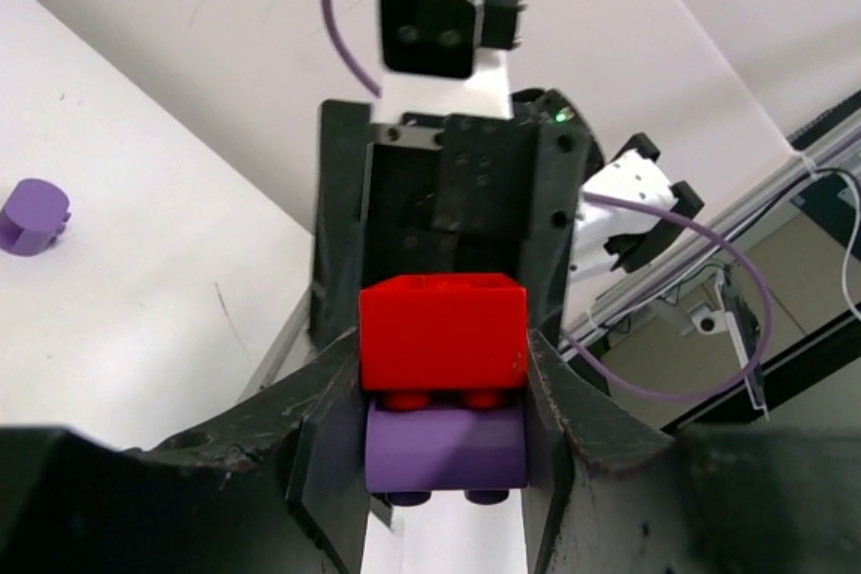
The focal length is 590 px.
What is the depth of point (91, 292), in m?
0.495
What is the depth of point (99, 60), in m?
0.709
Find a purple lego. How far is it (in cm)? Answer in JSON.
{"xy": [32, 220], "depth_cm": 45.8}
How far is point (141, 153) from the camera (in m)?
0.659
